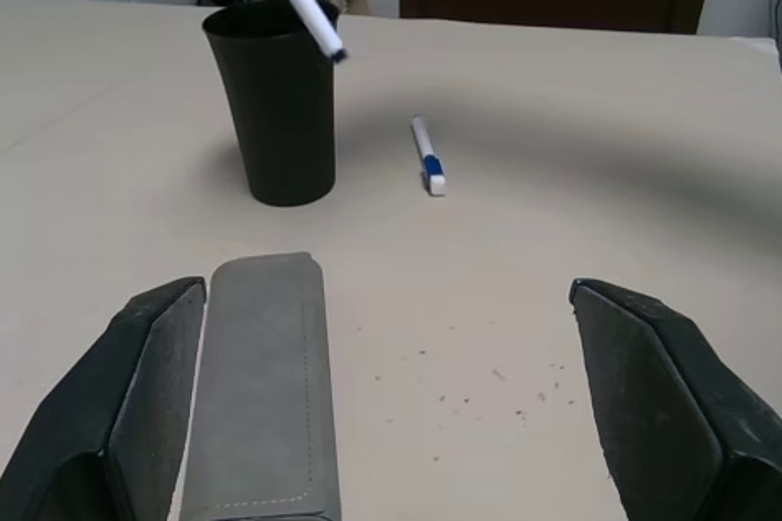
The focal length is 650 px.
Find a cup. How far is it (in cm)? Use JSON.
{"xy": [278, 76], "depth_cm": 36.5}
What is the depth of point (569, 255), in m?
0.362
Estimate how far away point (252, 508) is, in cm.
22.4
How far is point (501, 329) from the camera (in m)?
0.319
